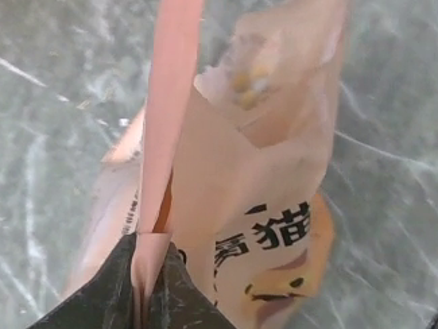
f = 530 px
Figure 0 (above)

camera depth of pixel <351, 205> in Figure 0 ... 36.6 cm
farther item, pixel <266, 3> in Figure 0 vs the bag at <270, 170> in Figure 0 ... pixel <266, 3> in Figure 0
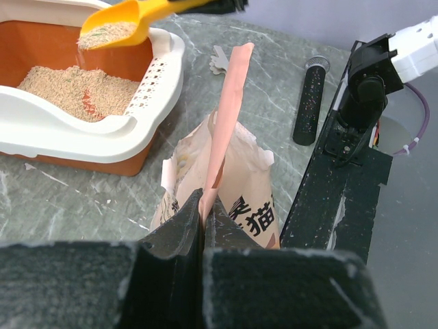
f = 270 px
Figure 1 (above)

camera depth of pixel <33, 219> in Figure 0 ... 40.3 cm
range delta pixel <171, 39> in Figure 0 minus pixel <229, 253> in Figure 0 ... -7.8 cm
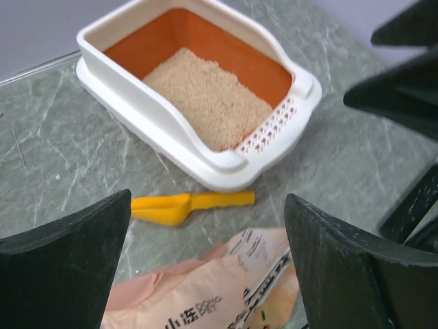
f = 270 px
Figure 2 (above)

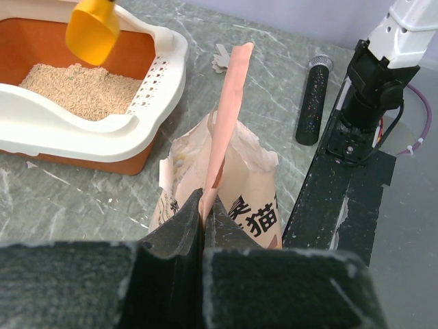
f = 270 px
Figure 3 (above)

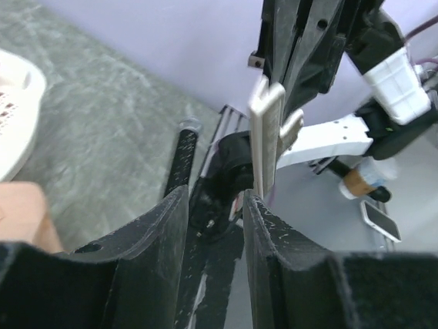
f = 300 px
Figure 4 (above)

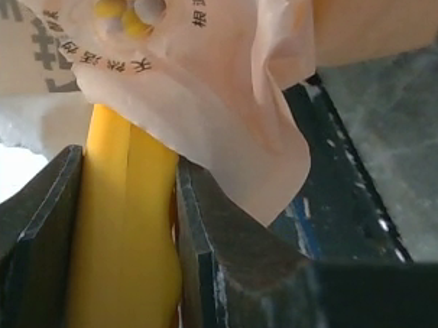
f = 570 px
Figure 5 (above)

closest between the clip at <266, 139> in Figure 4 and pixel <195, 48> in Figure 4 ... the clip at <266, 139> in Figure 4
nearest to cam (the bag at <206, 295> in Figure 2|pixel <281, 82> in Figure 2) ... the bag at <206, 295> in Figure 2
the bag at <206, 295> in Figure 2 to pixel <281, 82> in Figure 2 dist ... 39.1 cm
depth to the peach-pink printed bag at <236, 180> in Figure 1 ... 20.0 cm
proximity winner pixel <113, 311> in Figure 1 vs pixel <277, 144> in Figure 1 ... pixel <113, 311> in Figure 1
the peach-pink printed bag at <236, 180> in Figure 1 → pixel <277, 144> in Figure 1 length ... 30.1 cm
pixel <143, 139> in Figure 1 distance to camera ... 34.6 cm
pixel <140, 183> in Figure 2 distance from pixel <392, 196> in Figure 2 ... 47.0 cm
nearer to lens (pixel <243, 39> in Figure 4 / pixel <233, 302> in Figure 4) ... pixel <233, 302> in Figure 4
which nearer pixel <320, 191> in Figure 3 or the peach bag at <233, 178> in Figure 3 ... the peach bag at <233, 178> in Figure 3
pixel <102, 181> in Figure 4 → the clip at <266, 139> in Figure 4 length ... 41.2 cm
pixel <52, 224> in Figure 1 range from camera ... 39.2 cm
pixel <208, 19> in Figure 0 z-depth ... 40.6 cm
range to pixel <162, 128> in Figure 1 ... 50.0 cm
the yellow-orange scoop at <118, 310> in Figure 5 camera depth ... 10.5 cm
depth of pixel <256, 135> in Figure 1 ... 49.3 cm
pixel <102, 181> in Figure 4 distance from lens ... 49.7 cm
